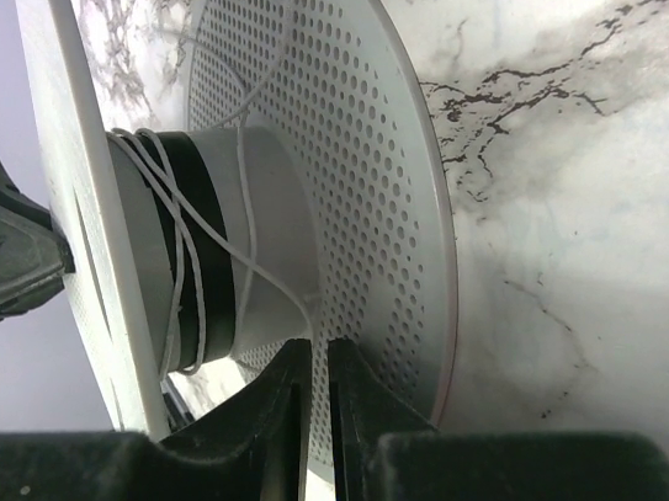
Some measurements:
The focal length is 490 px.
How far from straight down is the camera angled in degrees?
around 61 deg

